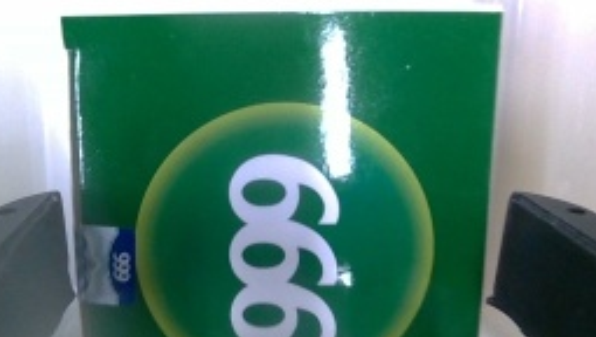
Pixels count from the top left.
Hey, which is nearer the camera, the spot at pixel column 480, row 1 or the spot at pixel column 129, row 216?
The spot at pixel column 129, row 216, I think.
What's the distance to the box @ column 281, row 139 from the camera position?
The camera is 89 millimetres from the box @ column 281, row 139.
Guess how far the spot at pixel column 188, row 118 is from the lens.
The camera is 87 millimetres from the spot at pixel column 188, row 118.
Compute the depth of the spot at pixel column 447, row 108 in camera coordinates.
It's 91 millimetres away.
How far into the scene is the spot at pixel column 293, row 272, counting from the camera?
92 millimetres from the camera.
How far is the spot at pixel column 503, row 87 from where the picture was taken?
Approximately 165 millimetres.
